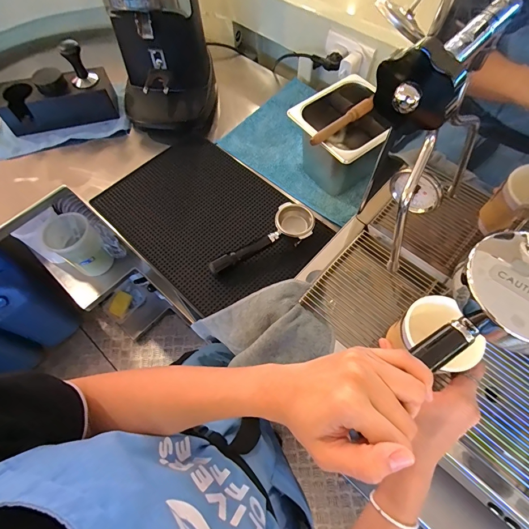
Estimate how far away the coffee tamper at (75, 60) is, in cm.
71.2
